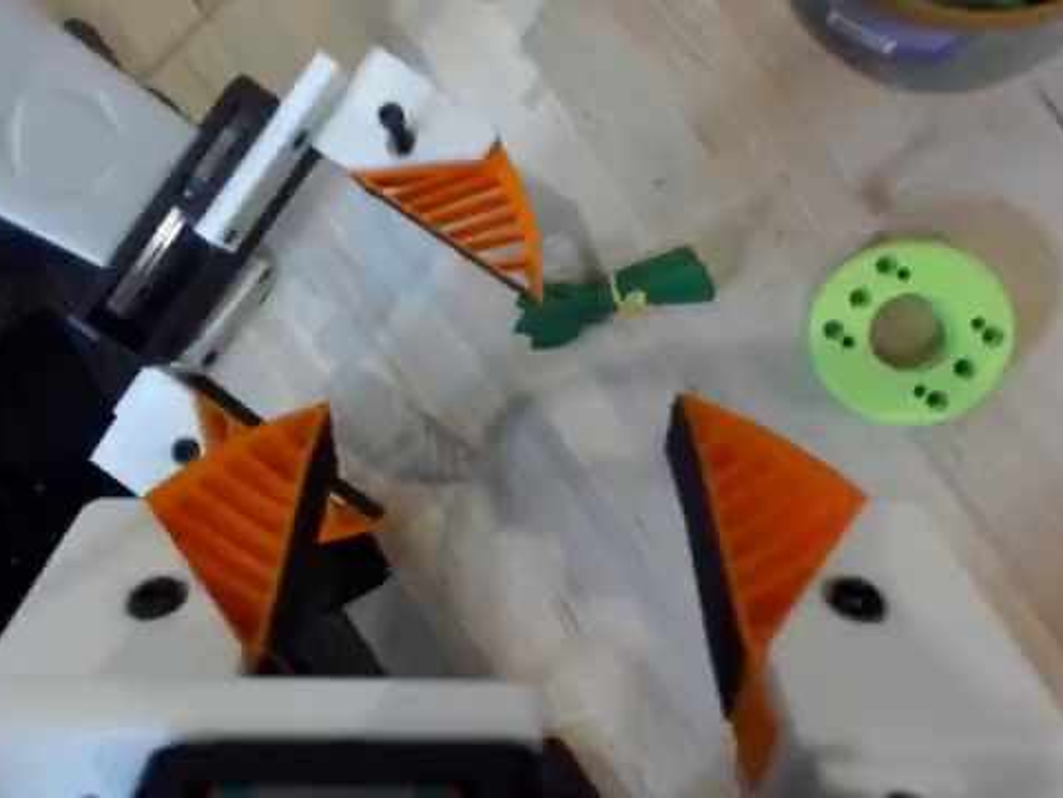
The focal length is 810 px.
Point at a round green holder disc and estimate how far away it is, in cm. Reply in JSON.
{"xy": [911, 397], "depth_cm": 38.8}
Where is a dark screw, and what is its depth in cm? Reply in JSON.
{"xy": [390, 111], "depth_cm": 26.7}
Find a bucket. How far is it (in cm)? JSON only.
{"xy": [926, 45], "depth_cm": 34.7}
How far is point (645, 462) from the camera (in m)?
0.436
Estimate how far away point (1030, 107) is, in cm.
38.8
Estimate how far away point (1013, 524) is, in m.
0.400
